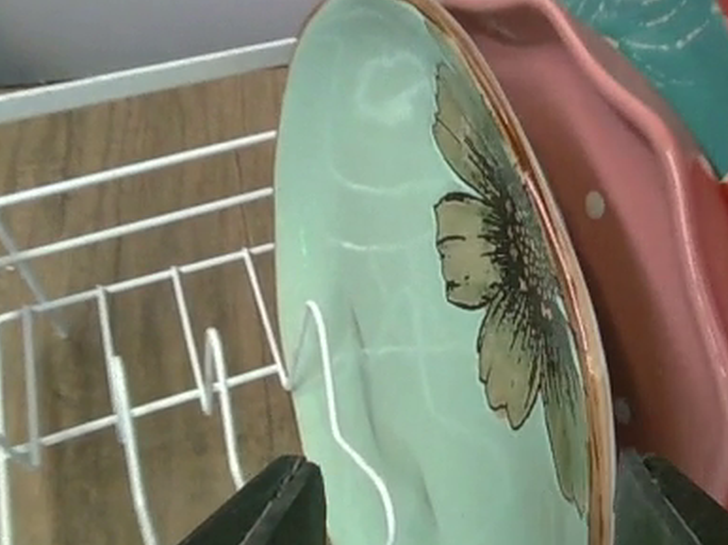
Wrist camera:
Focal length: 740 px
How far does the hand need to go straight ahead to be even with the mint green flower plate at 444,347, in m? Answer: about 0.090 meters
